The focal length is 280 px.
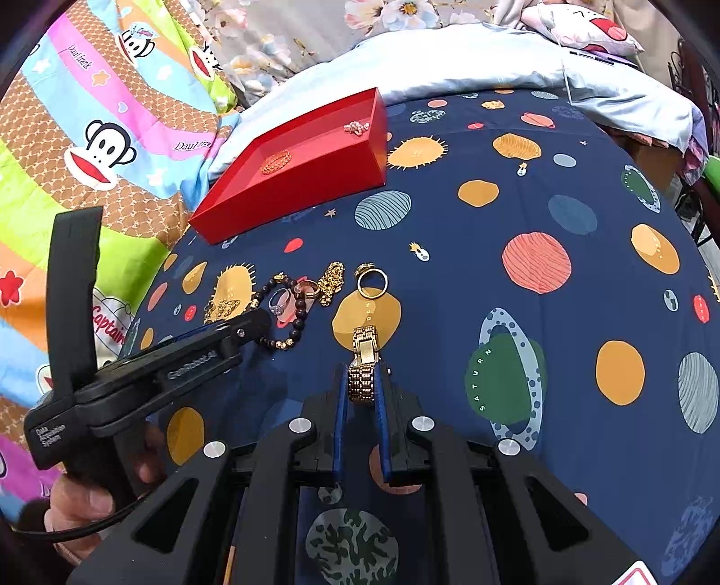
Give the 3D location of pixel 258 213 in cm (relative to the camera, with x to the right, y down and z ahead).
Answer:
(-11.3, -9.8, 27.8)

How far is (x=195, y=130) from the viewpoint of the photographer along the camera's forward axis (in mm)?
563

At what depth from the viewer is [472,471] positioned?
0.198 feet

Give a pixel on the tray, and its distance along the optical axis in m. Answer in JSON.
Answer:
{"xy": [297, 180], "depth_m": 0.241}

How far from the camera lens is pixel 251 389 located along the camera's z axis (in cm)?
17.8

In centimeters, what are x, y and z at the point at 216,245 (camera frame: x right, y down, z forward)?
(-19.0, -7.5, 32.4)

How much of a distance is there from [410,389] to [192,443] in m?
0.174

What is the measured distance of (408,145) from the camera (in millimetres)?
279

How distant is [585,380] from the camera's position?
0.334 feet

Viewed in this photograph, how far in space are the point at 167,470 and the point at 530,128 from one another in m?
0.502

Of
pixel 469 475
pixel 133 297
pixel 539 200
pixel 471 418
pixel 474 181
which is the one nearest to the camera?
pixel 469 475

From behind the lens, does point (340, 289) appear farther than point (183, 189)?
No

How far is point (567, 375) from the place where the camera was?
108mm

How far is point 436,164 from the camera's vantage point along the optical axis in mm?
238

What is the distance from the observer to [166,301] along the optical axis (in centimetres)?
30.5

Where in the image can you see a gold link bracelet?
(366,360)

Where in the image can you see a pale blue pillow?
[495, 59]

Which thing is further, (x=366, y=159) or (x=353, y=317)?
(x=366, y=159)

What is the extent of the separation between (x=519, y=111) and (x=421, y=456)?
39.9 centimetres

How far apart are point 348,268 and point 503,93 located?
398 millimetres
